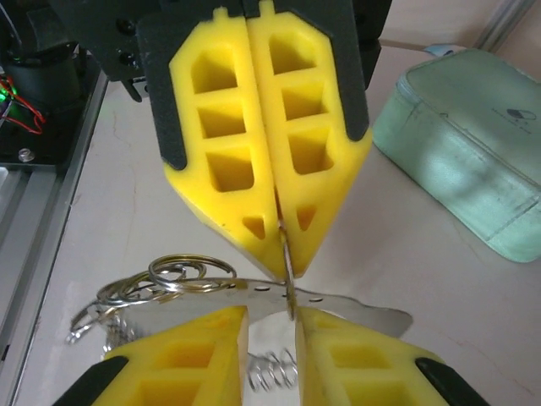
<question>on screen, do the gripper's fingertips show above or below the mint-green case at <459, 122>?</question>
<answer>below</answer>
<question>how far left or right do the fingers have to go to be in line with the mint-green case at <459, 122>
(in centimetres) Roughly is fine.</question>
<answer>20 centimetres to the right</answer>
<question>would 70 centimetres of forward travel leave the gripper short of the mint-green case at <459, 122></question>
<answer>no</answer>
